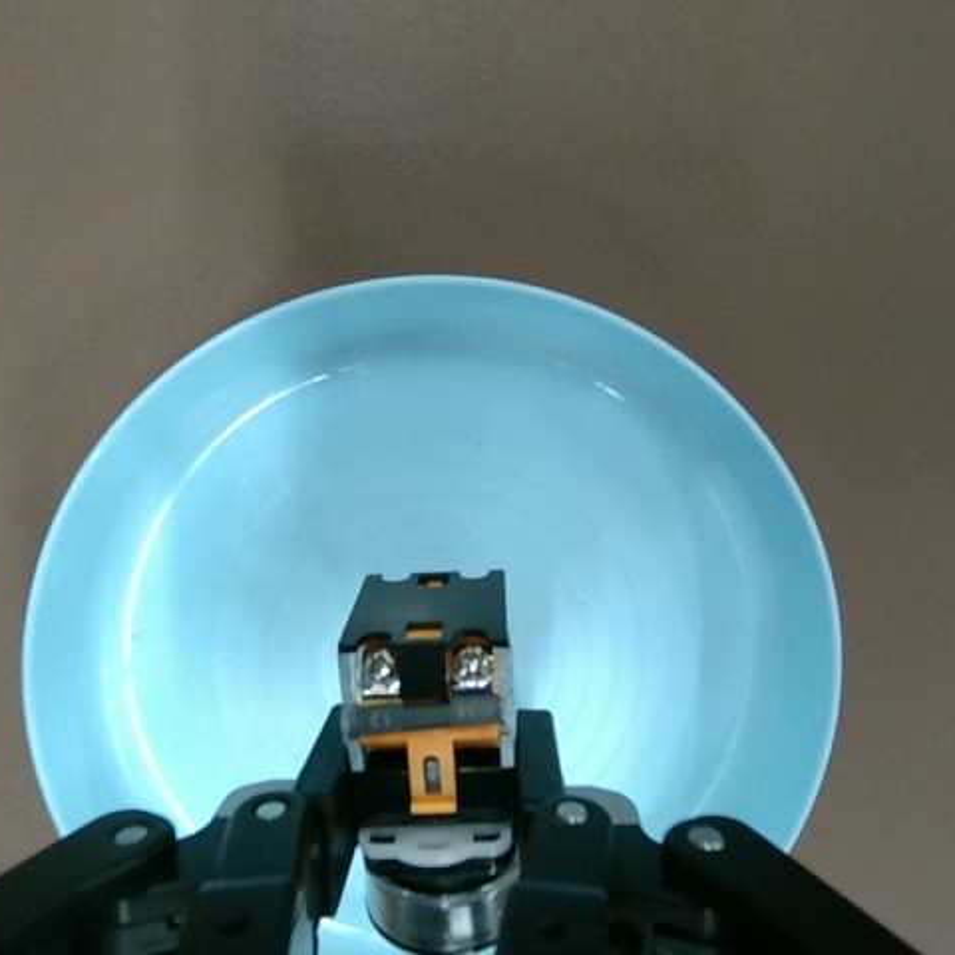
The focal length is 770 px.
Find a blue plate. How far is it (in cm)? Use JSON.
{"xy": [426, 422], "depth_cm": 17.9}
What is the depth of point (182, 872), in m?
0.110
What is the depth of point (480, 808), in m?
0.125
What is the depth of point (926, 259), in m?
0.186
